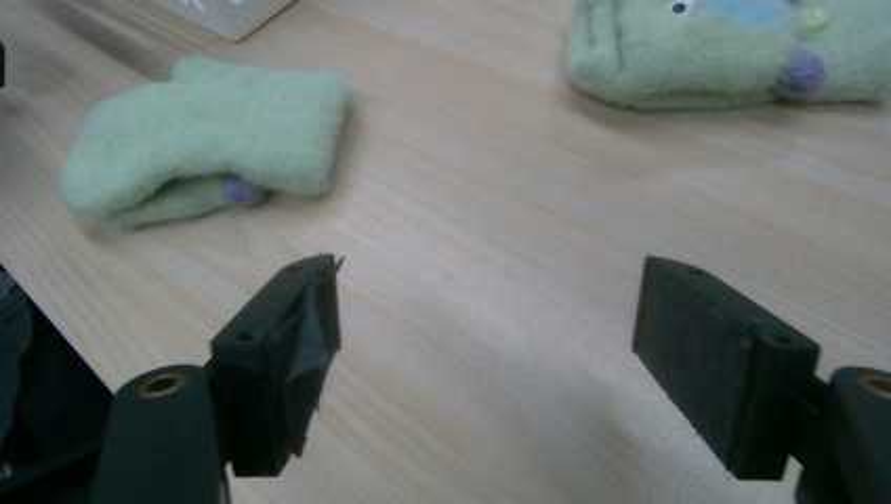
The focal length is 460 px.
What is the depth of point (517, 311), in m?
0.14
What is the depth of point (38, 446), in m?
0.22
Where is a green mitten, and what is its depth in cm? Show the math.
Pixel: (209, 139)
Endpoints: (68, 158), (346, 110)
Span in pixels = sqrt((346 - 68)^2 + (158 - 110)^2) = 282 px
Actual span ≈ 11.1 cm
Distance = focal length * actual span / span in pixels = 460 * 11.1 / 282 = 18.1 cm
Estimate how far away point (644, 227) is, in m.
0.15
